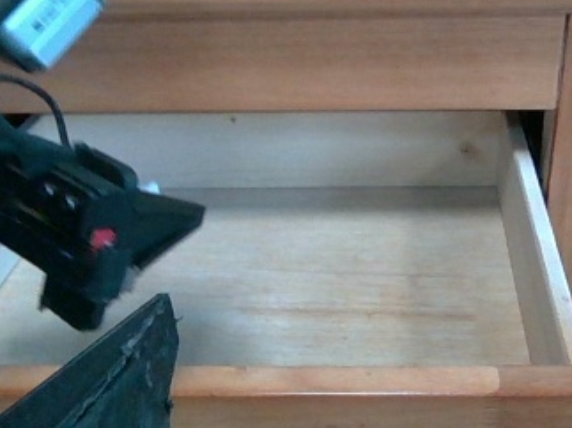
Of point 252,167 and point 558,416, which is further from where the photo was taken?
point 252,167

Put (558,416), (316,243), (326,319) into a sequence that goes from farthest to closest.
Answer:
(316,243) > (326,319) > (558,416)

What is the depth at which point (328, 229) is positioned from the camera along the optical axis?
0.50 meters

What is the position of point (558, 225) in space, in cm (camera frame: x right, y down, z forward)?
(18.0, 0.8, 44.9)

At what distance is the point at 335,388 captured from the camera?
10.26 inches

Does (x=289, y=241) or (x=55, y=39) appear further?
(x=289, y=241)

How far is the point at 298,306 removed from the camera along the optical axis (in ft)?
1.46

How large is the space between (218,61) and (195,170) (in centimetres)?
15.2

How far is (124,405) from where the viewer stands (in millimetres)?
88

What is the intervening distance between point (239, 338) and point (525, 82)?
0.738ft

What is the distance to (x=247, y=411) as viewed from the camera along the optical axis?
269 millimetres

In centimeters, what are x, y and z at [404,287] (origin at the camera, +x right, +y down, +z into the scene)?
(7.6, 4.7, 44.7)

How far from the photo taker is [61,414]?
79 mm

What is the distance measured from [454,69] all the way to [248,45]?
118 mm

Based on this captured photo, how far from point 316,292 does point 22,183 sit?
9.03 inches

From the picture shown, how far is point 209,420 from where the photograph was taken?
0.901 feet

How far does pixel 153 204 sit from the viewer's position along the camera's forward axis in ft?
0.96

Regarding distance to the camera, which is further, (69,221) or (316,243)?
(316,243)

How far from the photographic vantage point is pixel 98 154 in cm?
29.2

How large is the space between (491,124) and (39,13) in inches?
12.94

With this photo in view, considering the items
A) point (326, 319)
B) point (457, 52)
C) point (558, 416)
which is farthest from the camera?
point (326, 319)

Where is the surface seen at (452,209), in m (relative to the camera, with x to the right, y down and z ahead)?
(0.120, -0.003, 0.501)

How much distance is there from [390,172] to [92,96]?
0.21 meters
